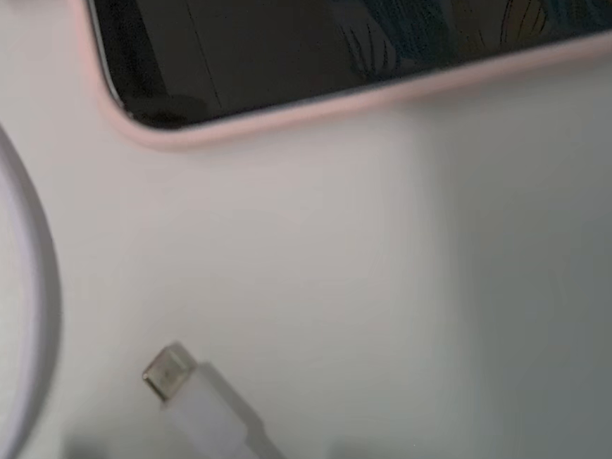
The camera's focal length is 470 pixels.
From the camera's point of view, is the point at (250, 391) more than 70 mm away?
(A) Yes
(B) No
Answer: (A) Yes
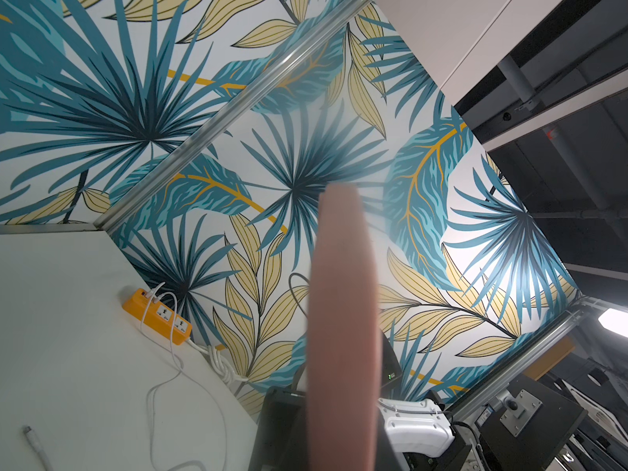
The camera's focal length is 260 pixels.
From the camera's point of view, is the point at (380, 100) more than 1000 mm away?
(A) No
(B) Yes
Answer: (A) No
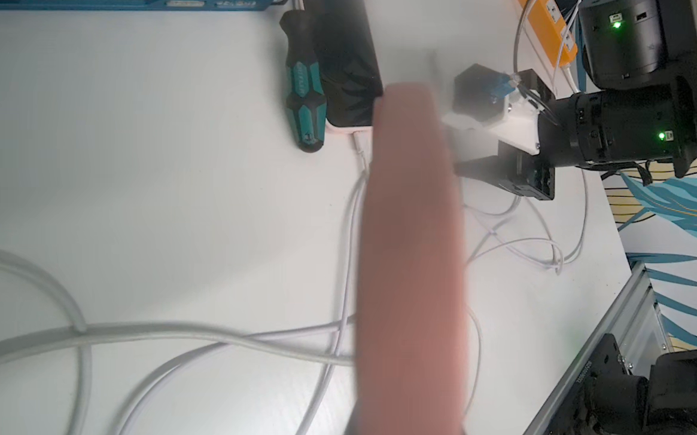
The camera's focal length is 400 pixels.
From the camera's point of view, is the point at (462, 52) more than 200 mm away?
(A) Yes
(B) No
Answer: (A) Yes
